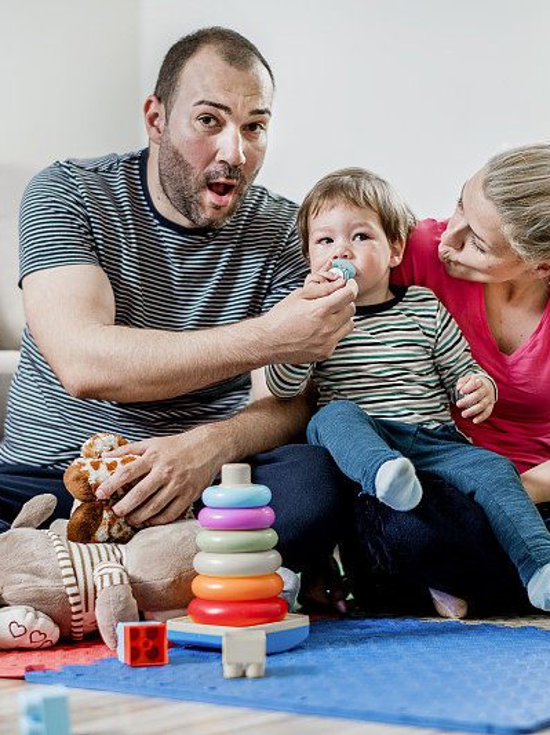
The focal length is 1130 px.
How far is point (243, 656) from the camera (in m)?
1.206
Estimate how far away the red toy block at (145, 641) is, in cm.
128.1
